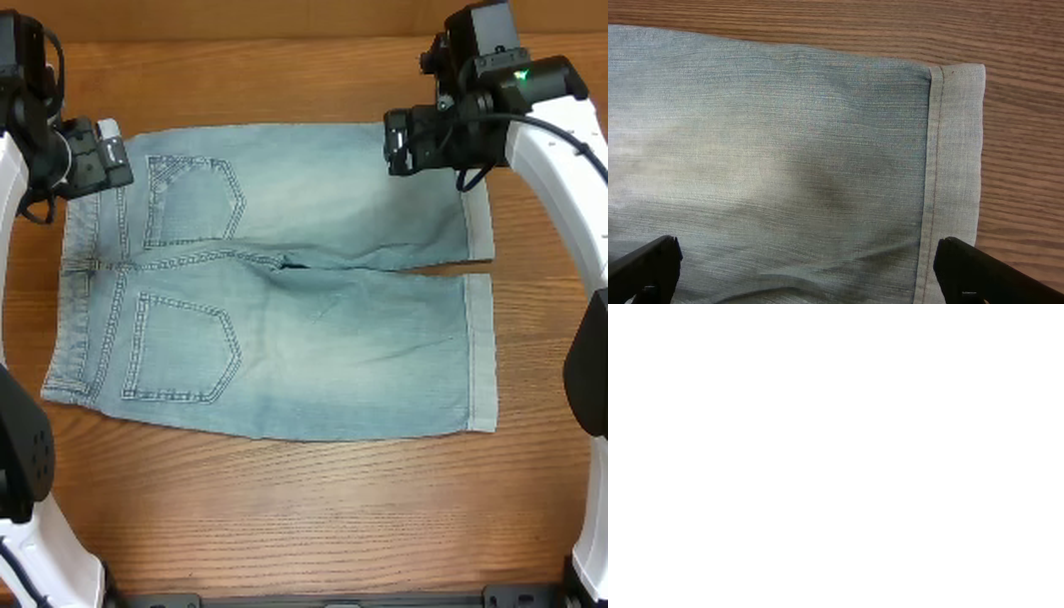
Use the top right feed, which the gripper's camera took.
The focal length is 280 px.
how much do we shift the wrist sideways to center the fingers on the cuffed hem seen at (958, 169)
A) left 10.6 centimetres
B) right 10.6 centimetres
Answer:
B)
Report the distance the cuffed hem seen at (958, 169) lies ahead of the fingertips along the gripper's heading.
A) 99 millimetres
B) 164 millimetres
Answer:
A)
